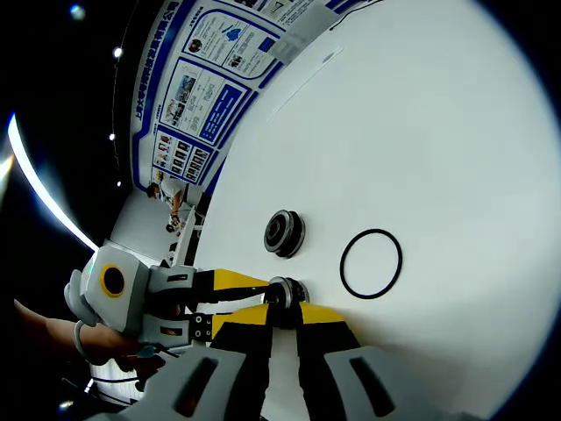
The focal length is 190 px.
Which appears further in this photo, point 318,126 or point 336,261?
point 318,126

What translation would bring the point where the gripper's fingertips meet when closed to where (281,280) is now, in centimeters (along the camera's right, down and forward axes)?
(-0.6, -1.4, 0.9)

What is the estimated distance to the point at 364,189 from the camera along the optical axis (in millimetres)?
126

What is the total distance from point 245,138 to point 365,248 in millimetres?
656

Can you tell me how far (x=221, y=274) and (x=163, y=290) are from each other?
64 millimetres

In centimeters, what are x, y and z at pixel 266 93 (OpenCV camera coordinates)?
(-8.3, -60.0, 76.0)

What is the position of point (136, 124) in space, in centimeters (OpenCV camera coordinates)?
(-242.4, -151.9, 203.4)

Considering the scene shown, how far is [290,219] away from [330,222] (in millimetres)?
36

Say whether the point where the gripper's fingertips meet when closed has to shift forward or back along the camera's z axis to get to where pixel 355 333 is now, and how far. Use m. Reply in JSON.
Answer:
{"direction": "back", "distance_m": 0.038}

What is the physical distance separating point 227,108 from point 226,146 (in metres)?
0.676

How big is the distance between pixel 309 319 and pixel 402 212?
3.13 inches

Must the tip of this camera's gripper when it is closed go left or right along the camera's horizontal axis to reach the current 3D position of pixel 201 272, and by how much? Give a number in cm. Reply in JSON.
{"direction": "left", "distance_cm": 7.6}

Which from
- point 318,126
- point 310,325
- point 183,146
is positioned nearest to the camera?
point 310,325

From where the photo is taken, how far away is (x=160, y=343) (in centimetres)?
10.2

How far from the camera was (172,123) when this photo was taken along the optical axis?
7.048 feet

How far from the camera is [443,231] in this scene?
6.9 cm

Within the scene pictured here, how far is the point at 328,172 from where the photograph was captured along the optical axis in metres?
0.169

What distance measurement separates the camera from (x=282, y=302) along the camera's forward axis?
123 mm

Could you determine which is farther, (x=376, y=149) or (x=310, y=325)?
(x=376, y=149)

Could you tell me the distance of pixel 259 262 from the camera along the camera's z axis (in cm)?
21.2

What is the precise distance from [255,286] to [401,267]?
0.103m

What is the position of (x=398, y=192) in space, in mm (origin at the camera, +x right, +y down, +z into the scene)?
(72, -15, 100)

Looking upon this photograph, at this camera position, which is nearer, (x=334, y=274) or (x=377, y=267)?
(x=377, y=267)

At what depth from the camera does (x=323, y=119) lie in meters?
0.216

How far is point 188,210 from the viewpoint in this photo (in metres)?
2.116

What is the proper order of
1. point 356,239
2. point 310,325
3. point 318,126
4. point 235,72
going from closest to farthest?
point 310,325 < point 356,239 < point 318,126 < point 235,72

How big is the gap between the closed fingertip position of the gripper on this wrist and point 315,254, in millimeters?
42
